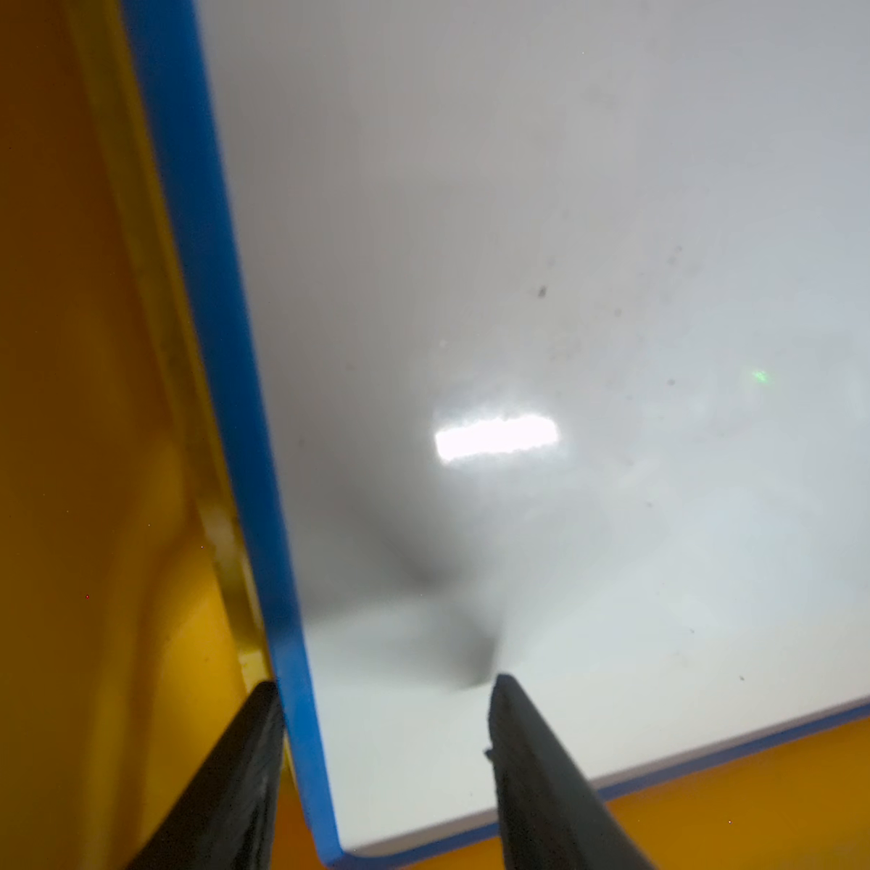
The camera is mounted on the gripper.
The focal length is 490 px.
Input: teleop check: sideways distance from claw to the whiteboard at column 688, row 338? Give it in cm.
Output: right 4.1
